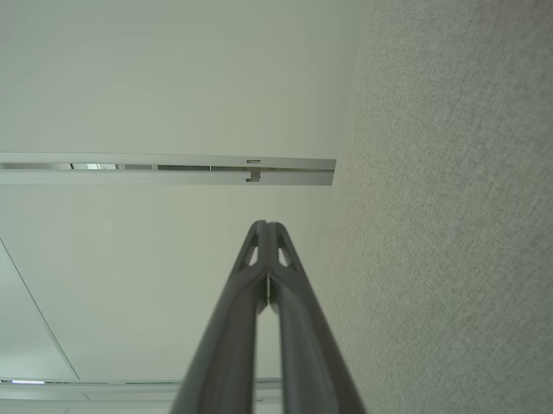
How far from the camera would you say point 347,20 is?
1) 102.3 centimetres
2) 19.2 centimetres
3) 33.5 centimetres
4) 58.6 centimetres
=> 4
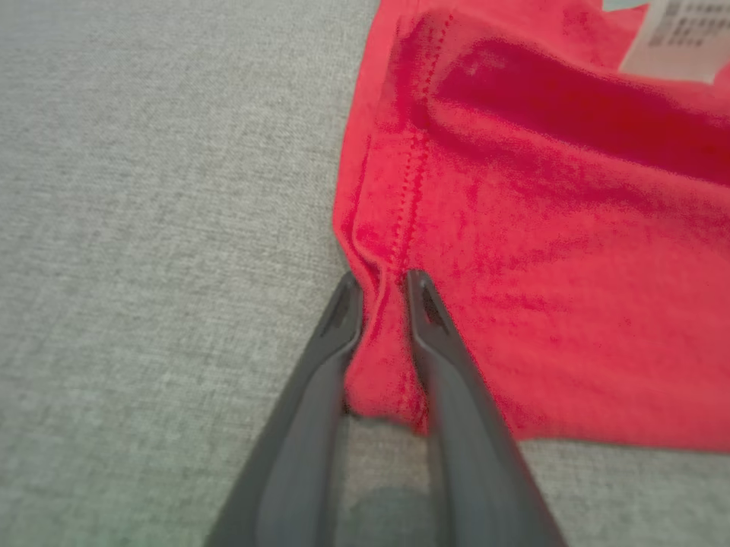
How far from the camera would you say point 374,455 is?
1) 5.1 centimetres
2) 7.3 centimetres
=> 2
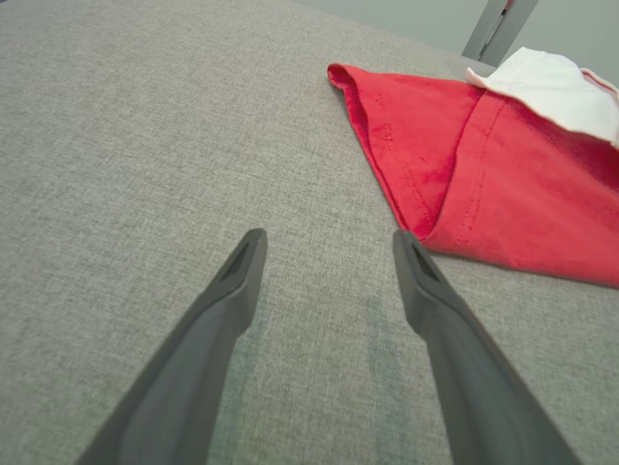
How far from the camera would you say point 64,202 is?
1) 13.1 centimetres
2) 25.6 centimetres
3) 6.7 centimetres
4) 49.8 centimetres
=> 1
